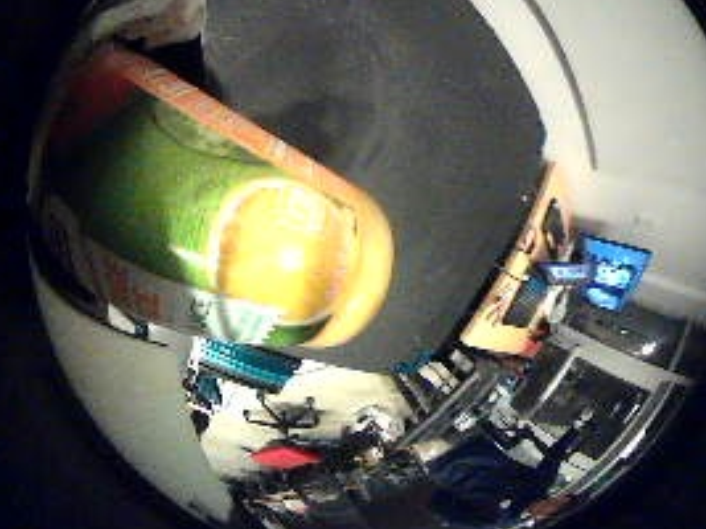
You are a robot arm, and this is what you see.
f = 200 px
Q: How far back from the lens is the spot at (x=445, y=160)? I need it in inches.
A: About 12.6 in.
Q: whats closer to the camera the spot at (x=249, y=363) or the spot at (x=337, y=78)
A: The spot at (x=337, y=78) is the nearer one.
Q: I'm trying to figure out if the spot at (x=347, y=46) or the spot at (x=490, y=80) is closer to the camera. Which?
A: I'd say the spot at (x=347, y=46).
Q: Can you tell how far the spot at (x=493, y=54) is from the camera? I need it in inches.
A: 9.9 in or so.
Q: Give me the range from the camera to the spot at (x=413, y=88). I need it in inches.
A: 9.9 in from the camera.
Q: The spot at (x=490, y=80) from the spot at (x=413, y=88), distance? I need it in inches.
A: Roughly 10.8 in.
